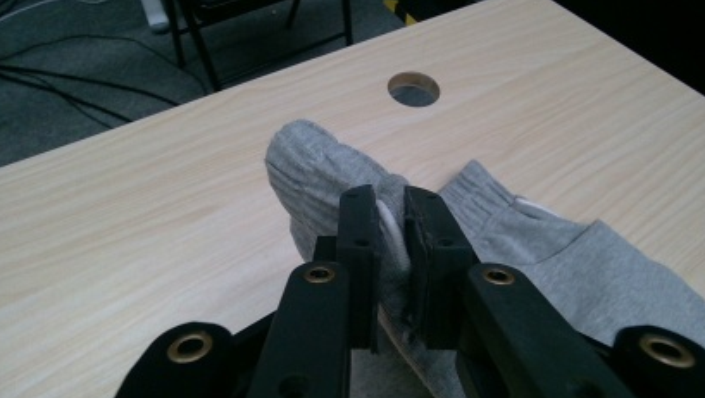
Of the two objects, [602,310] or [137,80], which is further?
[137,80]

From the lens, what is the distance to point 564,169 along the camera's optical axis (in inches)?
12.09

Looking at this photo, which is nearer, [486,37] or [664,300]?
[664,300]

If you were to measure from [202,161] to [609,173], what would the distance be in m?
0.33

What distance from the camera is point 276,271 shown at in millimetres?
251

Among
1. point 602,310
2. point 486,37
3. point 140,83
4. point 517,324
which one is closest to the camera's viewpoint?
point 517,324

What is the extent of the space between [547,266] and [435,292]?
0.673 feet

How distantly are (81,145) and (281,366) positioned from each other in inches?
13.21

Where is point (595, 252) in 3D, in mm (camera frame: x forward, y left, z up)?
(246, -162, -36)

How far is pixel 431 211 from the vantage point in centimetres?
9.9

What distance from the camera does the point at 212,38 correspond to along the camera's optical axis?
1.37 metres

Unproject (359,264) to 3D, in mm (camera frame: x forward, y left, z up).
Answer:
(81, -2, -14)

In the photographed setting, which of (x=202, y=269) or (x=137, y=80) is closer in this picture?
(x=202, y=269)

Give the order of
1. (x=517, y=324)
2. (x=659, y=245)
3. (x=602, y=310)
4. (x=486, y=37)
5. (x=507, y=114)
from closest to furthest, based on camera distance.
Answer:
(x=517, y=324) < (x=602, y=310) < (x=659, y=245) < (x=507, y=114) < (x=486, y=37)

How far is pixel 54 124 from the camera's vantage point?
3.814ft

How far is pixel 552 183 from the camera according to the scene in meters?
0.30

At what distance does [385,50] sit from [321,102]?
0.329ft

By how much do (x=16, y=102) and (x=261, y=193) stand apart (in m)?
1.40

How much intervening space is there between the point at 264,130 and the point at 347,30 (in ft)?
2.95

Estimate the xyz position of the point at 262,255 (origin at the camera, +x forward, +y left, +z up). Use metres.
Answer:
(0.257, 0.061, -0.039)

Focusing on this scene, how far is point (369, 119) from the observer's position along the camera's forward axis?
33.1cm

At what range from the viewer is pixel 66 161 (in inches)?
11.62

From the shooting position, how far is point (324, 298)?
0.218 feet
